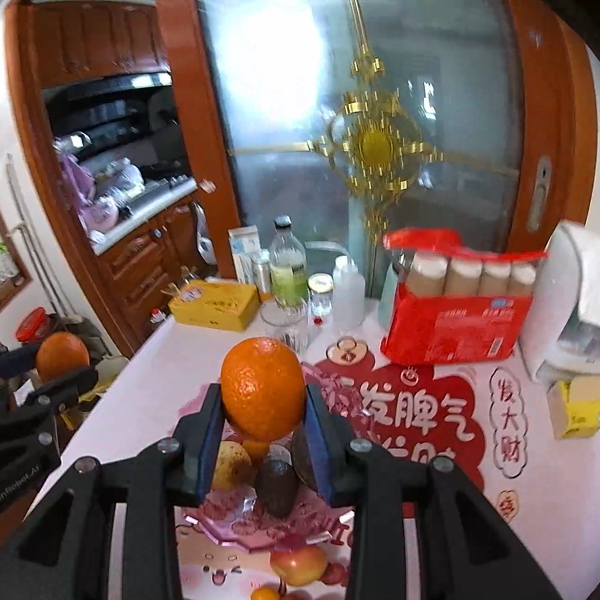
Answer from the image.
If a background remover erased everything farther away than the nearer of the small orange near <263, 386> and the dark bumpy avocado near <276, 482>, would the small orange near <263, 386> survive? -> Yes
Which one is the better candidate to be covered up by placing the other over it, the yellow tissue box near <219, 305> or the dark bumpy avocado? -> The dark bumpy avocado
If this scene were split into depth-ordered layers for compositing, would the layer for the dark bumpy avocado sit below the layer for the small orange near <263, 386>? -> Yes
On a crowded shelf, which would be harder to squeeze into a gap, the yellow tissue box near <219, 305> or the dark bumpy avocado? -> The yellow tissue box
